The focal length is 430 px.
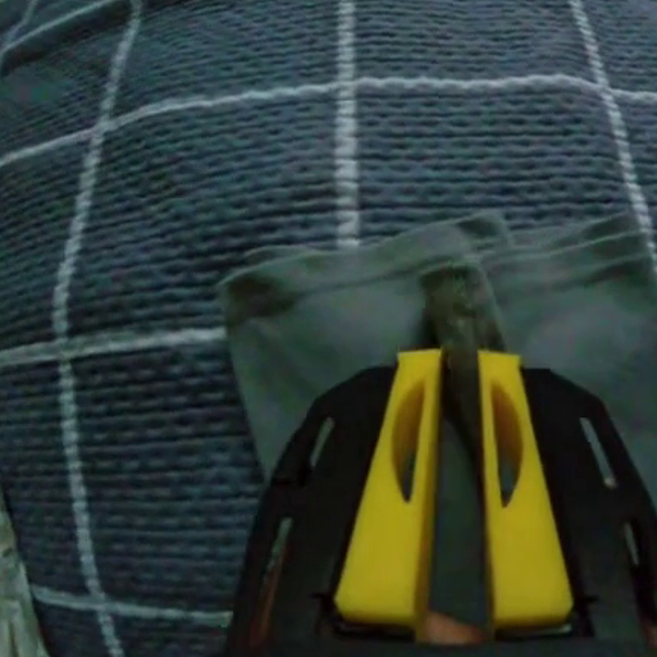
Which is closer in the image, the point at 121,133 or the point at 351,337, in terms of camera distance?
the point at 351,337

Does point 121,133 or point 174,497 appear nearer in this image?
point 174,497

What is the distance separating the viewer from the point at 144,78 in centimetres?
33.5

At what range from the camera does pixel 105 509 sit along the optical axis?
0.271 metres

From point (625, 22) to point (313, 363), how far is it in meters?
0.427

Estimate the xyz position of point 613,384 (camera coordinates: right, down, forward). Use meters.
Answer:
(0.174, 0.034, 0.222)

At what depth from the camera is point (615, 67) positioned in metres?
0.276

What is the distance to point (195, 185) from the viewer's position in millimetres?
299

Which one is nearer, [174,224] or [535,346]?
[535,346]

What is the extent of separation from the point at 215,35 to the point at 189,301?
0.784 ft

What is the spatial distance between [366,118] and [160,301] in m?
0.187

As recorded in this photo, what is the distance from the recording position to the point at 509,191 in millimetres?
264

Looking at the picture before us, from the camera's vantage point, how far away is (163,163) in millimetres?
309

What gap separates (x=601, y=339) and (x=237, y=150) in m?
0.280

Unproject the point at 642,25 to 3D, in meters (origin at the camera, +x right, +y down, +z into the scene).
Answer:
(0.277, -0.312, 0.280)

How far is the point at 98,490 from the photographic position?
0.274 meters

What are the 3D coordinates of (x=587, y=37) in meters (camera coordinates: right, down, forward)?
(0.208, -0.269, 0.283)

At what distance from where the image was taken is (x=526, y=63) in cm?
28.3

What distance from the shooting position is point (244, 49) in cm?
32.2

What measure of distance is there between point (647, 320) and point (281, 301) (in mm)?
233

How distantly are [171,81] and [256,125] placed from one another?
0.104m
